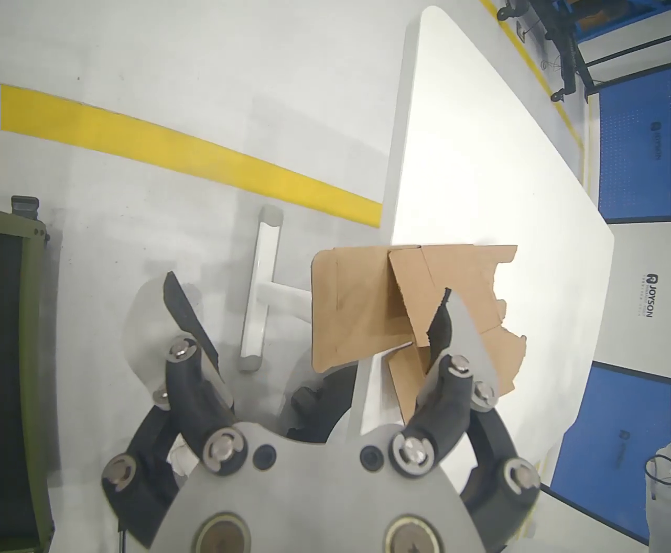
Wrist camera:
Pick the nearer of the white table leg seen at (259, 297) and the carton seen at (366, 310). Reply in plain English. Of the white table leg seen at (259, 297) and the carton seen at (366, 310), the one in front from the camera's view is the carton.
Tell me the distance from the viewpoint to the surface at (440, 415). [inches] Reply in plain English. The z-distance from the camera to the surface at (440, 415) is 2.7 in.
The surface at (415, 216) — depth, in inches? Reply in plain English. The distance from the camera to the surface at (415, 216) is 7.5 in.
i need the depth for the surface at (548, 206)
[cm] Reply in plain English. The surface at (548, 206) appears at a camera distance of 35.0 cm.
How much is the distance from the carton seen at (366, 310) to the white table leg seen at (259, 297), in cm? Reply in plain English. The distance separating the carton seen at (366, 310) and the white table leg seen at (259, 297) is roughly 58.0 cm.
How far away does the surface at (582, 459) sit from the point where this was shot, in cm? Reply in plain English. The distance between the lens and the surface at (582, 459) is 228.7 cm.
